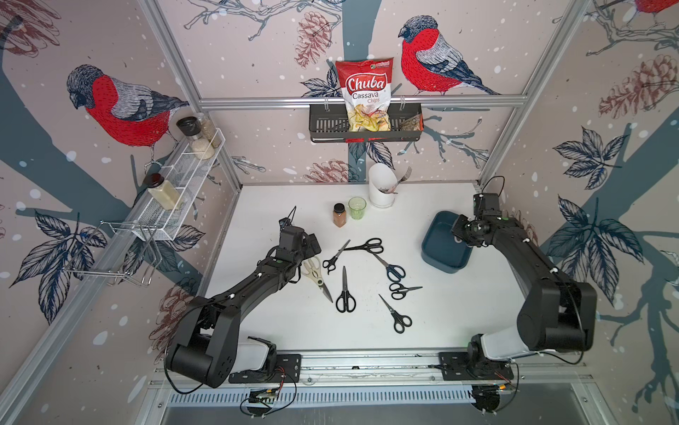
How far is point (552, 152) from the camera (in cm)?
84.0
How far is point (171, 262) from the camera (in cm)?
83.3
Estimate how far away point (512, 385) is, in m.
0.702
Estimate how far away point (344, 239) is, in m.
1.037
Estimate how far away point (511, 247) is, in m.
0.562
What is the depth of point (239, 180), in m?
1.251
